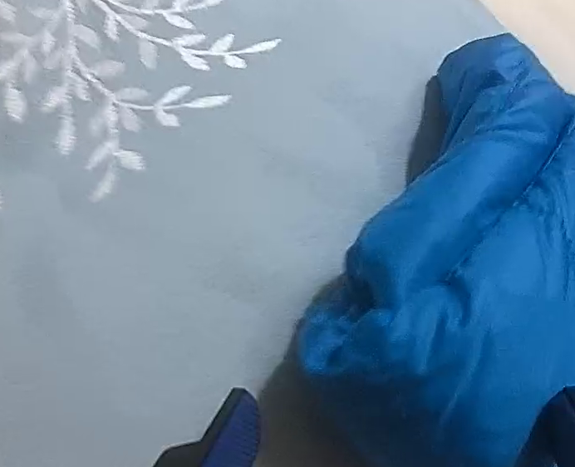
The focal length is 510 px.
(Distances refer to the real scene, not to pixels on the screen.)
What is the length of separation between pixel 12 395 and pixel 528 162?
164 millimetres

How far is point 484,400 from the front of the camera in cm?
10.4

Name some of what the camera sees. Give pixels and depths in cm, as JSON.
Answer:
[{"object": "blue puffer jacket", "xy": [552, 307], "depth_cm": 11.7}, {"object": "bed", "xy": [86, 258], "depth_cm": 14.1}, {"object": "white leafy branch", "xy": [44, 1], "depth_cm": 16.1}]

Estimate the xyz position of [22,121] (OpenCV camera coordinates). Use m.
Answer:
(-0.089, -0.037, 0.151)

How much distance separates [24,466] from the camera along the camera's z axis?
4.46 inches

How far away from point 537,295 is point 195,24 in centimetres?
15.1

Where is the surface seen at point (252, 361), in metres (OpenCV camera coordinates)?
(-0.011, 0.036, 0.145)

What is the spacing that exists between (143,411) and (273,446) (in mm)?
39

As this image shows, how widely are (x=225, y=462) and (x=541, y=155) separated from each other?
128 millimetres

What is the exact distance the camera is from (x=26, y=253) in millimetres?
135

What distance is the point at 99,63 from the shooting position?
165 millimetres

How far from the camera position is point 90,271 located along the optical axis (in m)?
0.140

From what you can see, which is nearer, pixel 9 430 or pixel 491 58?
pixel 9 430

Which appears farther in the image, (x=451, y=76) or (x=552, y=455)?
(x=451, y=76)

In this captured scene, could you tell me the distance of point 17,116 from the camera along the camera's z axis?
0.493 feet

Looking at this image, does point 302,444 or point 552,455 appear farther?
point 302,444

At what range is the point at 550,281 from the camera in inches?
4.71

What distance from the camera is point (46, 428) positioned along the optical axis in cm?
11.9
